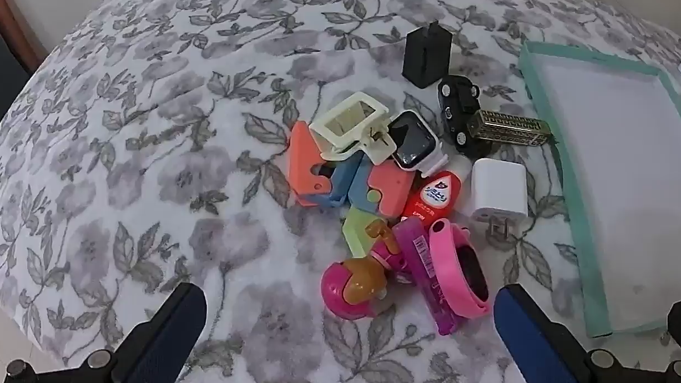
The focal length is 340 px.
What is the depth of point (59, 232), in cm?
26.4
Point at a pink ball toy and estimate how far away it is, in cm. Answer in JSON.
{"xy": [353, 288], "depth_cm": 19.1}
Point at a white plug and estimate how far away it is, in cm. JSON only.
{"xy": [497, 191], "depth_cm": 22.9}
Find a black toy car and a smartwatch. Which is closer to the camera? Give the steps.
Black toy car: pixel (458, 110), depth ≈ 26.5 cm
Smartwatch: pixel (414, 141), depth ≈ 23.8 cm
Depths: 23.8 < 26.5
Closer to the camera: smartwatch
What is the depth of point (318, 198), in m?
0.25
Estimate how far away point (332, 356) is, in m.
0.21
